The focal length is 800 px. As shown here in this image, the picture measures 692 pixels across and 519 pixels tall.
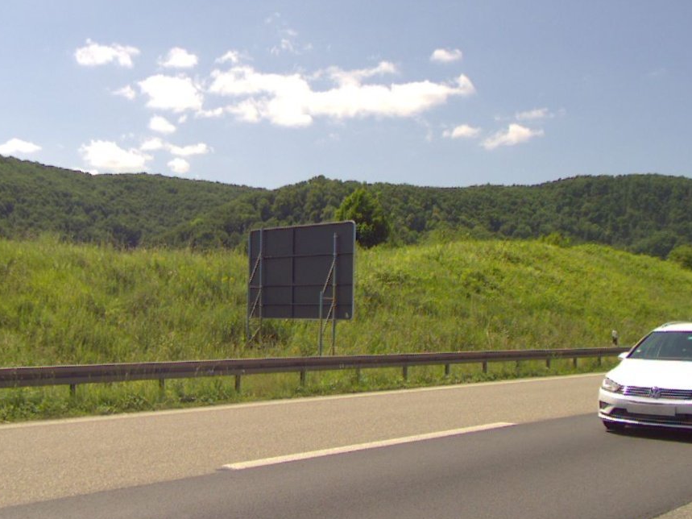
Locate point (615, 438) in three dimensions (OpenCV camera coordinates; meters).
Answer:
(3.43, 2.26, 11.25)

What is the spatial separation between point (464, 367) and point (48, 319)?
37.7 feet

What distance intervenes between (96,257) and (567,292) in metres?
25.4

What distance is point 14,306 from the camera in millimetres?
16894

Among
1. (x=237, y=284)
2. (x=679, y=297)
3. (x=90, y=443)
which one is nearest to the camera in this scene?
(x=90, y=443)

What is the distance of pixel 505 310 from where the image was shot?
33.7 m

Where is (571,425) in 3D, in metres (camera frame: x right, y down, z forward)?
(3.21, 2.34, 12.50)

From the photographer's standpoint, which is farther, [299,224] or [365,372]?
[299,224]

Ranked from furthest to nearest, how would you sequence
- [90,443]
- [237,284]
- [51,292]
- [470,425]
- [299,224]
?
1. [237,284]
2. [299,224]
3. [51,292]
4. [470,425]
5. [90,443]

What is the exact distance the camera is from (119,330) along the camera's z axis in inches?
731

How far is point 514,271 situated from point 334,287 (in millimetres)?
21230

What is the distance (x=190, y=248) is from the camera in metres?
27.9

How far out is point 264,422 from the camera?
11749mm

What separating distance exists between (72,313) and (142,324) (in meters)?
1.84

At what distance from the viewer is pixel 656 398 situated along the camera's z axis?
11.8 m

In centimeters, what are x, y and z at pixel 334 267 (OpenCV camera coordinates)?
(-33, 18, 2091)

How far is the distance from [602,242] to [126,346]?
53.8m

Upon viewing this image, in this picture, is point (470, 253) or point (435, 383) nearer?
point (435, 383)

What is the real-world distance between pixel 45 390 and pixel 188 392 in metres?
2.89

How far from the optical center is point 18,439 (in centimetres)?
938

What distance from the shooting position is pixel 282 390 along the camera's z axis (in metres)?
16.6

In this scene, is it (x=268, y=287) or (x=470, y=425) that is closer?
(x=470, y=425)

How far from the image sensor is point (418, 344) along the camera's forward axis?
21507 millimetres
